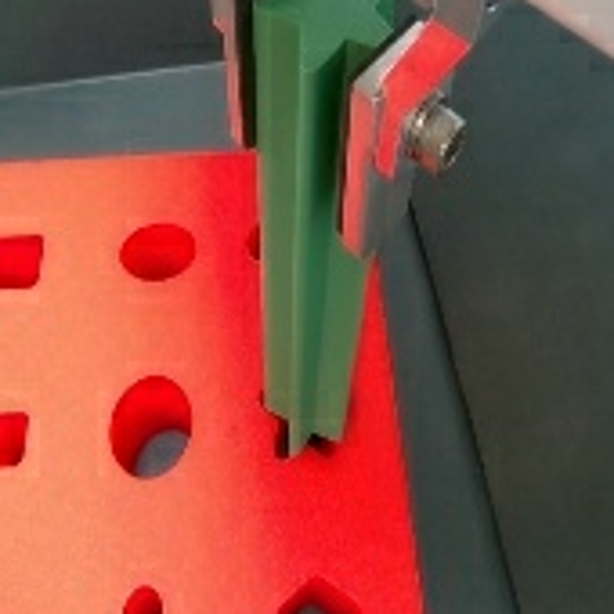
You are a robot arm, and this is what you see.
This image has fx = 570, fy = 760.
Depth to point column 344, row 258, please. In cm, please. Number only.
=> 16.7
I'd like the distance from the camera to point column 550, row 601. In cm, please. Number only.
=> 25.7
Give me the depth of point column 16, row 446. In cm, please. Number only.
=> 25.0
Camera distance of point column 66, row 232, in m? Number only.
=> 0.279
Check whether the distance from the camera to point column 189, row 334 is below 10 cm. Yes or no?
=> no
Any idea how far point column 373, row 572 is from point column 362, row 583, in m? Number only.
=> 0.005
